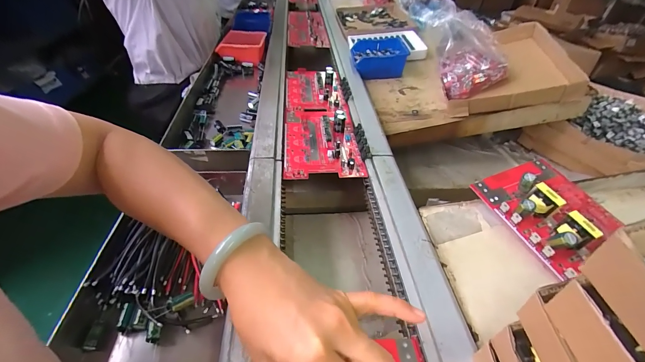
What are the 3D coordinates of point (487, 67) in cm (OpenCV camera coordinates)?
(34.9, -24.0, 62.8)

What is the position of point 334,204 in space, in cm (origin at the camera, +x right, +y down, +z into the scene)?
(2.4, 4.8, 60.7)

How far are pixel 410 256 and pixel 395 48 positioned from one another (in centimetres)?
61.2

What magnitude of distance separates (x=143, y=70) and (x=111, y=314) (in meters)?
0.808

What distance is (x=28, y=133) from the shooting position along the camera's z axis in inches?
8.50

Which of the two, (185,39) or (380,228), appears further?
(185,39)

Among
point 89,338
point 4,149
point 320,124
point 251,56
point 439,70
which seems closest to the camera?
point 4,149

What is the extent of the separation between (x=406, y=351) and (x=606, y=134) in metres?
0.637

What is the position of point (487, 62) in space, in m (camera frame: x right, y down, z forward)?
(0.355, -0.256, 0.640)

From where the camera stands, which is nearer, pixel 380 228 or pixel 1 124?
pixel 1 124

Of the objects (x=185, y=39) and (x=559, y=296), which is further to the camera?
(x=185, y=39)

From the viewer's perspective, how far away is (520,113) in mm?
560

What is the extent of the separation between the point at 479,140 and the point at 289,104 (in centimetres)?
47.7

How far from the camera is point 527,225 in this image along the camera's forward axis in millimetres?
362

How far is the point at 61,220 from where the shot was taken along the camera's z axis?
0.935 metres

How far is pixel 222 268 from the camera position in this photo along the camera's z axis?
225 mm

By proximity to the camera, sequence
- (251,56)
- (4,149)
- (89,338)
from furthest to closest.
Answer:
(251,56)
(89,338)
(4,149)

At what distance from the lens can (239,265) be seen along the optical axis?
22.2 centimetres

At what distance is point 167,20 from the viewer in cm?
83.7

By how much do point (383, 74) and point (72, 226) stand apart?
1061 mm

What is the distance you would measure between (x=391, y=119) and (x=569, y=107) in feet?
1.046

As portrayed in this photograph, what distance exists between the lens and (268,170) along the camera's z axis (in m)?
0.446

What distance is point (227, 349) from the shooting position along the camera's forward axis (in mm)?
261
